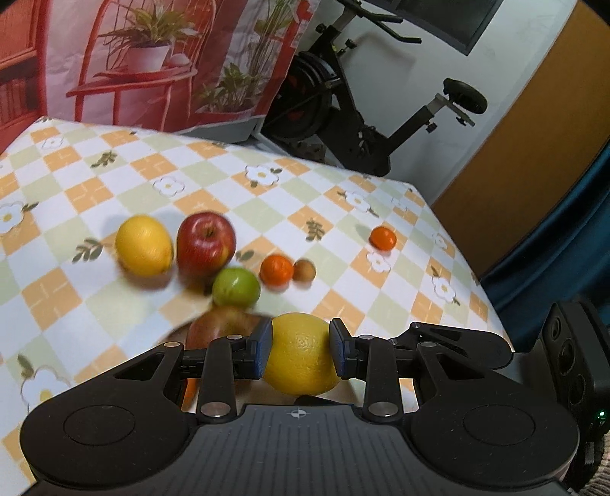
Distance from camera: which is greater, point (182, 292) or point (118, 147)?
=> point (118, 147)
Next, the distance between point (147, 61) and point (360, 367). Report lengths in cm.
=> approx. 90.8 cm
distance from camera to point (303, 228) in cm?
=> approx. 40.4 cm
